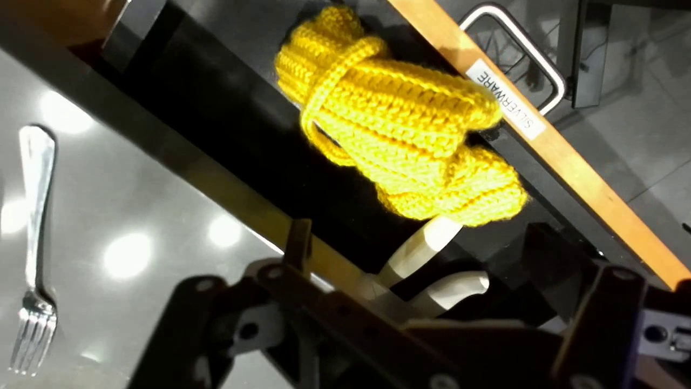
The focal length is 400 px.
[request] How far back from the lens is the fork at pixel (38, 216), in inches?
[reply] 10.5 inches.
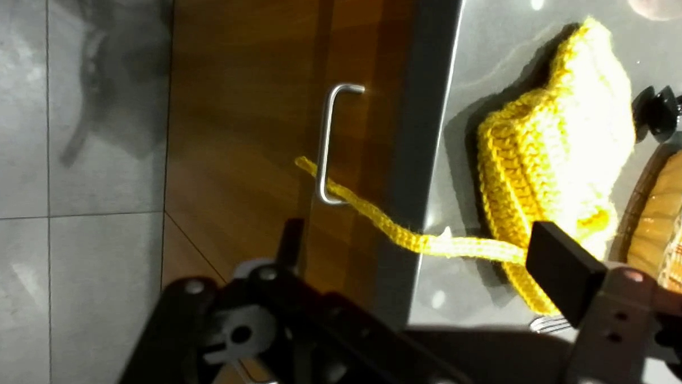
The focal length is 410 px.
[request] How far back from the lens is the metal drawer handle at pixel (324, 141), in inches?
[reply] 13.7 inches.
